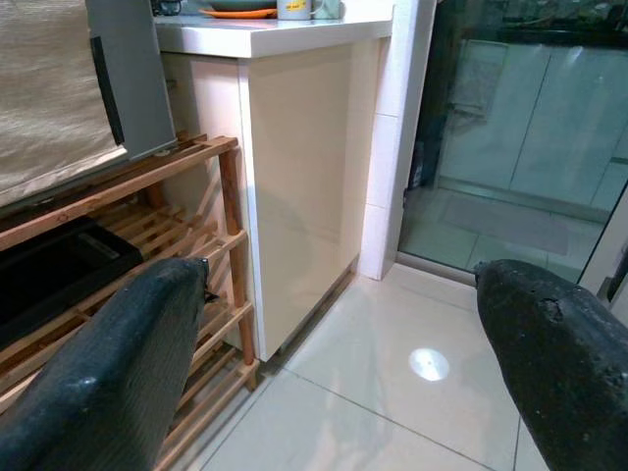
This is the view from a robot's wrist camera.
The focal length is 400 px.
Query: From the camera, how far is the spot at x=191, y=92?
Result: ~65.8 cm
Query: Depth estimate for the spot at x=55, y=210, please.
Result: ~44.3 cm
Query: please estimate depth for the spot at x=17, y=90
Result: ~38.8 cm
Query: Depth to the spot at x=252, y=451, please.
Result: ~82.0 cm
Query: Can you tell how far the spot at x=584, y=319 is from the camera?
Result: ~6.7 cm
